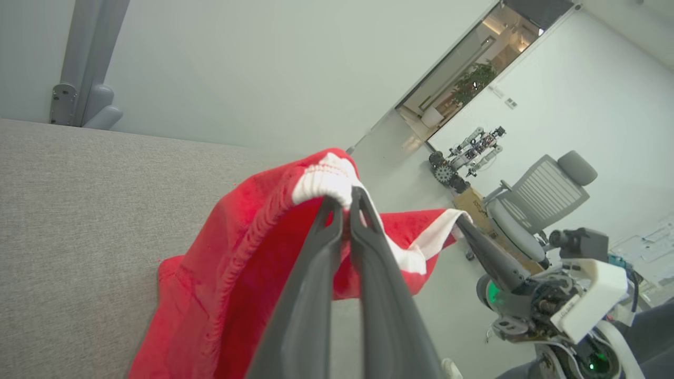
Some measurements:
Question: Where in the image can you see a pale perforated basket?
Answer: No pale perforated basket visible

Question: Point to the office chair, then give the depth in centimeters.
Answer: (x=536, y=205), 177.1 centimeters

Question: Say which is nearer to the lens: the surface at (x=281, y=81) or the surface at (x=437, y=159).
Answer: surface at (x=281, y=81)

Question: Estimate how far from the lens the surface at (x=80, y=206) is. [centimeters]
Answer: 22.6

